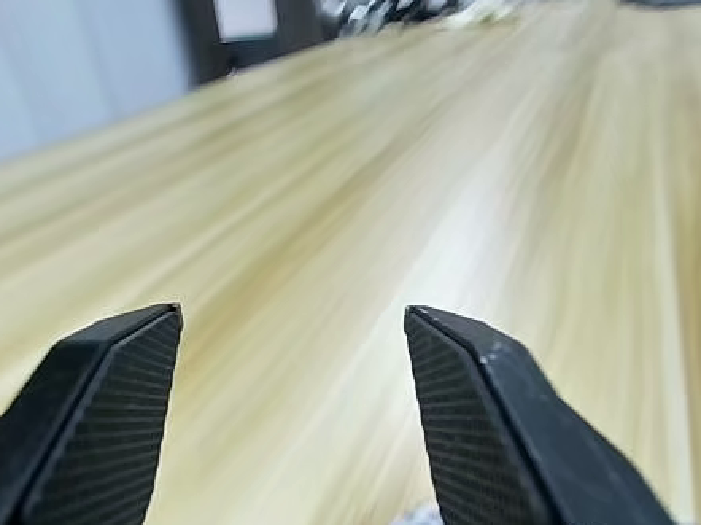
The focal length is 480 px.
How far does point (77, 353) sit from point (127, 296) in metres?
0.341

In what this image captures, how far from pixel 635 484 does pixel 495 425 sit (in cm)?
1.6

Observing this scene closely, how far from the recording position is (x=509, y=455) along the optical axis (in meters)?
0.057

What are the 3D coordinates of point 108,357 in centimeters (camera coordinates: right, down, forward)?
(-3.5, 1.4, 6.6)

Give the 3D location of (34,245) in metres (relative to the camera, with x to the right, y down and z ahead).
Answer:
(-0.331, -0.018, 0.479)

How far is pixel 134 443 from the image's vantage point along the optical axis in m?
0.072

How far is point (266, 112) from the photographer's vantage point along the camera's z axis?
36.02 inches

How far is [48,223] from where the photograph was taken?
20.66 inches

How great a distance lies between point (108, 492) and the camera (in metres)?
0.063

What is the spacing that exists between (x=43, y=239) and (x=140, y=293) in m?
0.197

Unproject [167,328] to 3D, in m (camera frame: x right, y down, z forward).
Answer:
(-0.036, 0.013, 0.092)

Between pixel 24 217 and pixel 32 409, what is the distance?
610 mm

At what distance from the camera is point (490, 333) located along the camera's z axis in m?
0.077

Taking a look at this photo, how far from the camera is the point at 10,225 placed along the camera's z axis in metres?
0.533

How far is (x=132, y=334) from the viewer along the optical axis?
7.5 centimetres

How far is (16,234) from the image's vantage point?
503mm
